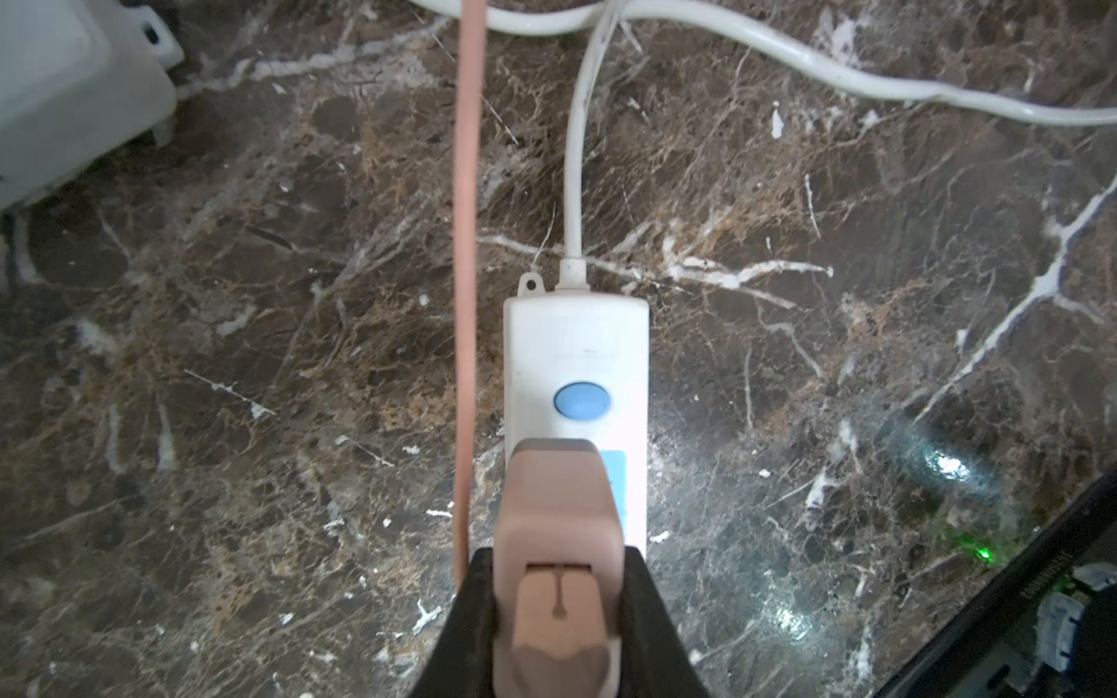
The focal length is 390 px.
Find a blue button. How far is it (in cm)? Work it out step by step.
Pixel: (583, 401)
Opposite edges: (554, 401), (610, 401)
Span in pixels = 610 - 554 = 56 px
Physical span ≈ 1.9 cm
Distance from the camera = focal length × physical span / span in pixels = 390 × 1.9 / 56 = 13.2 cm
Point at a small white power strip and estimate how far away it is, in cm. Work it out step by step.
Pixel: (576, 335)
Opposite edges: (504, 412), (647, 413)
Span in pixels = √((647 - 504)² + (413 - 412)²) = 143 px
Physical span ≈ 4.8 cm
Distance from the camera = focal length × physical span / span in pixels = 390 × 4.8 / 143 = 13.1 cm
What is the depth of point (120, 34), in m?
0.119
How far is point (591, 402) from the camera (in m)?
0.130
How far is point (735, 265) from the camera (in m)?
0.175
